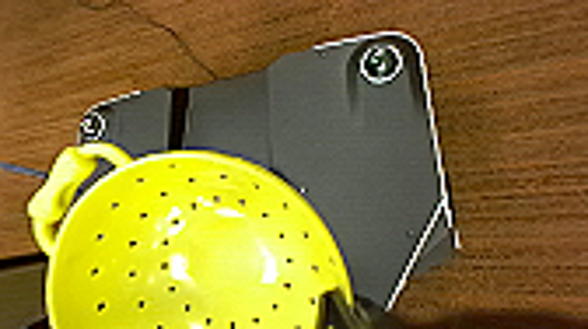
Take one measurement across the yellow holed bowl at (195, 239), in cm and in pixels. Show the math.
Physical size ≈ 10.6 cm
Edge pixels: (57, 239), (330, 239)
Size in the image = 330 − 57 = 273 px
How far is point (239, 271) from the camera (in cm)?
14.4
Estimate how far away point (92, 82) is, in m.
0.953
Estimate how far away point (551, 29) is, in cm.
58.0
